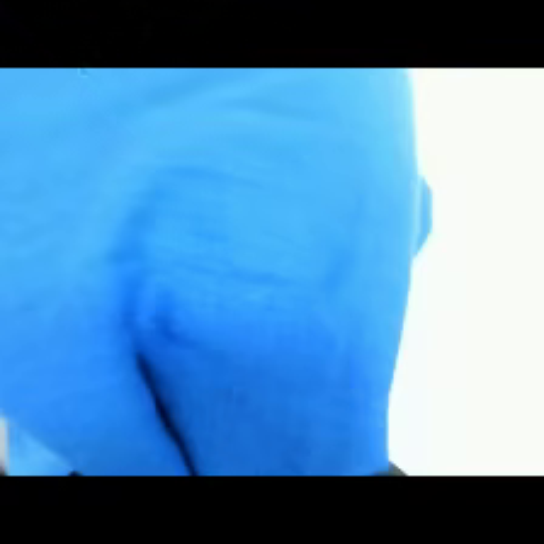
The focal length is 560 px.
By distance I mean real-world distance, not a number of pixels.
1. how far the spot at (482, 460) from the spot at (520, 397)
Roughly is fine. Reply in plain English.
The actual distance between the spot at (482, 460) and the spot at (520, 397) is close to 47 mm.
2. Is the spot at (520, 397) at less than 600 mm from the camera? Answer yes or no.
yes
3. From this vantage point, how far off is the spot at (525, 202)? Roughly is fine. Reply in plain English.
The camera sees the spot at (525, 202) at a depth of 342 mm.
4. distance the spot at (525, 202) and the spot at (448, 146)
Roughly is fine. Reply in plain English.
In the real scene, the spot at (525, 202) and the spot at (448, 146) are separated by 58 mm, point to point.
